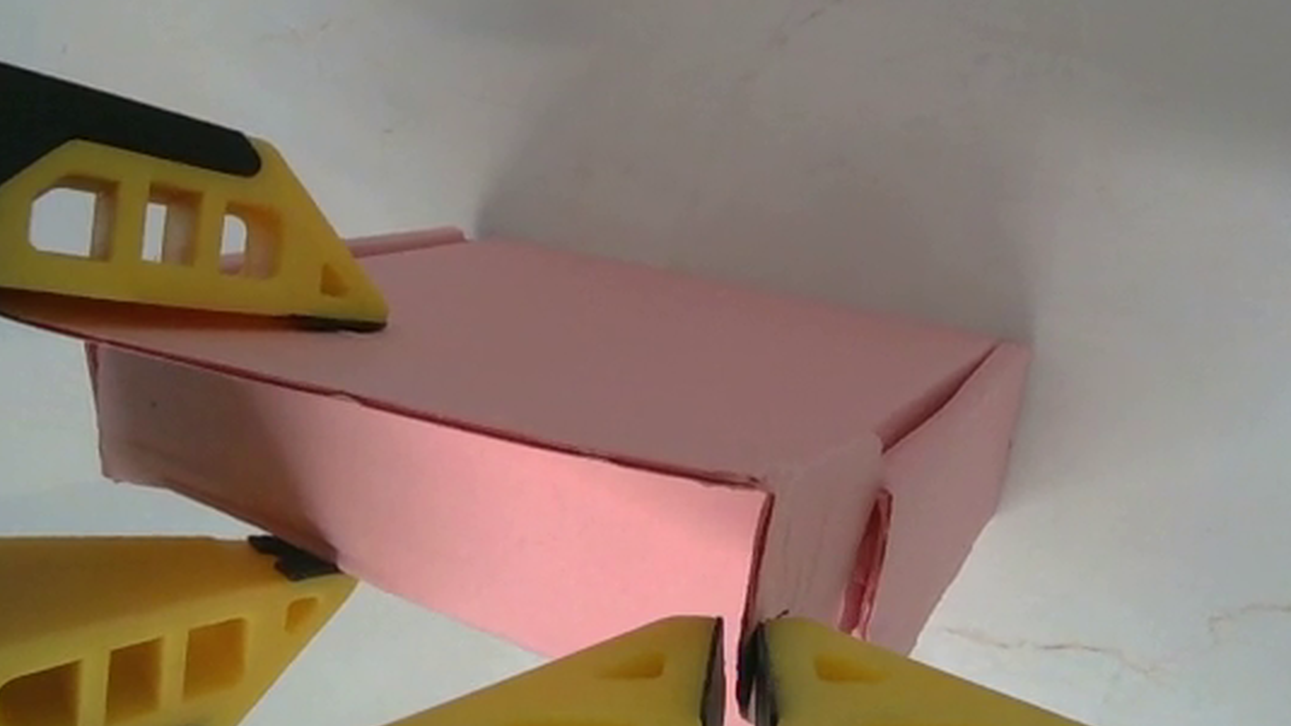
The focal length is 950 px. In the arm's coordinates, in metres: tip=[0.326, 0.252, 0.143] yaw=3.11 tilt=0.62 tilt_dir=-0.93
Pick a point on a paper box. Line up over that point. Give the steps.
Paper box: pixel (577, 449)
Where the gripper would land: (830, 591)
Error right in the picture: about -0.021 m
Error up in the picture: about 0.019 m
Picture right, in the arm's axes = (cos(yaw), sin(yaw)) = (cos(3.11), sin(3.11)) = (-1.000, 0.032)
Picture up, in the arm's axes = (-sin(yaw), cos(yaw)) = (-0.032, -1.000)
Move = error right * picture right + error up * picture up = -0.021 * (-1.000, 0.032) + 0.019 * (-0.032, -1.000) = (0.020, -0.020) m
Goal = tip + move = (0.326, 0.252) + (0.020, -0.020) = (0.346, 0.232) m
Distance to move = sqrt(0.020^2 + (-0.020)^2) = 0.028 m
Already lined up (within 0.02 m)? 0.028 >= 0.02, so no
